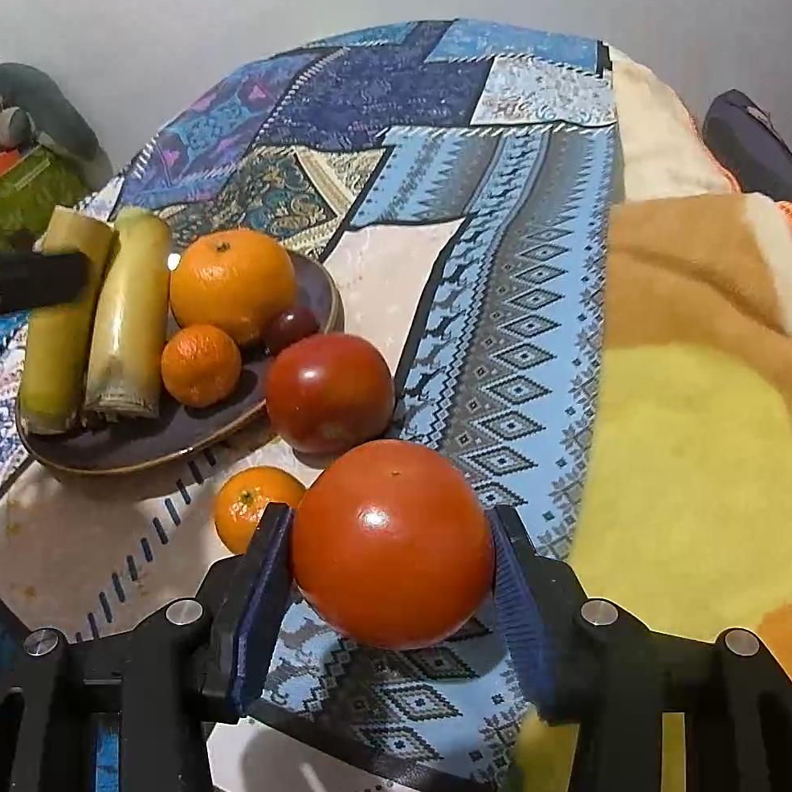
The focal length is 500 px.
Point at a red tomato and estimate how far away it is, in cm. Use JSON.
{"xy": [393, 553], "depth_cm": 9.4}
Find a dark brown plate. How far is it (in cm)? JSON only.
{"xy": [121, 447], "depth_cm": 21.0}
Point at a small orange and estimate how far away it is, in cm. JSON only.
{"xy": [242, 498], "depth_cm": 15.9}
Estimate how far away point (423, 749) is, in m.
0.114
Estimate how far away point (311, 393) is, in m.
0.175
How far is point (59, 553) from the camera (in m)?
0.178
